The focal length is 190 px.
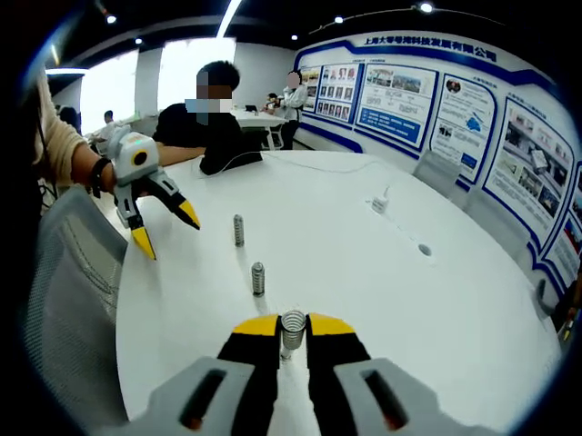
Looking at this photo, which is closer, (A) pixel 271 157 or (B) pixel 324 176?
(B) pixel 324 176

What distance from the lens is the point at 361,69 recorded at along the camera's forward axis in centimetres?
203.2

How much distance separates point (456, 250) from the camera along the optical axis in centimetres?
38.6

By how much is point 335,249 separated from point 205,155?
44.4 cm

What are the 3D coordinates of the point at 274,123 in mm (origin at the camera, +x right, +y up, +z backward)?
(-221, 1131, -1914)

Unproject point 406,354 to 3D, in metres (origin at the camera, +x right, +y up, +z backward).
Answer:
(0.151, -0.175, -0.179)

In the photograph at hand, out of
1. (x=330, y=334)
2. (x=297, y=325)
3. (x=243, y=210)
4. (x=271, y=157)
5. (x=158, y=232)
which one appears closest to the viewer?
(x=330, y=334)

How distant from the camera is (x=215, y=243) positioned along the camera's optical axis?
30.7cm

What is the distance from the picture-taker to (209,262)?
27.3 cm

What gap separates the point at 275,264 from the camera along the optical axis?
291 millimetres

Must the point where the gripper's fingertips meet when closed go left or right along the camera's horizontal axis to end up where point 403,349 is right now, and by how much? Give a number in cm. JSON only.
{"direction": "right", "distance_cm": 14.3}

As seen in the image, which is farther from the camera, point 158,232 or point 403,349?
point 158,232

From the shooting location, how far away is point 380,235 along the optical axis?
39.0 centimetres

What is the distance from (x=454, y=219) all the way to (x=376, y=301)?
0.589 meters

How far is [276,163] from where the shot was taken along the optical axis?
65.9cm

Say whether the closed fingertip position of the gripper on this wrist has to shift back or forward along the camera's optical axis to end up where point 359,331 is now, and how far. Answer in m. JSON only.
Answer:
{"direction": "forward", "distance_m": 0.087}

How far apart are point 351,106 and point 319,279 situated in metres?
3.036

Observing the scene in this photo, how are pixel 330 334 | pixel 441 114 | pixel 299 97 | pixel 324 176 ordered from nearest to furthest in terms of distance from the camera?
pixel 330 334, pixel 324 176, pixel 441 114, pixel 299 97

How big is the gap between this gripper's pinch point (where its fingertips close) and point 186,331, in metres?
0.158

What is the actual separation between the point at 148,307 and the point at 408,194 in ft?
2.648

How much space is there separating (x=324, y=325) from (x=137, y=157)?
0.942 feet

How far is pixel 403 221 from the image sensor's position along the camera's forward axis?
1.503 ft

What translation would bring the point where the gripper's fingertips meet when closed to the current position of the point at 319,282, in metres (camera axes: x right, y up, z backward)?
(0.034, -0.024, -0.148)

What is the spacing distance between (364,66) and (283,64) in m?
2.536

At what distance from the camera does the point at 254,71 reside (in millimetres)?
3349

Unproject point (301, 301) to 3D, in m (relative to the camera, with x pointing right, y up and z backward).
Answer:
(0.010, -0.103, -0.244)
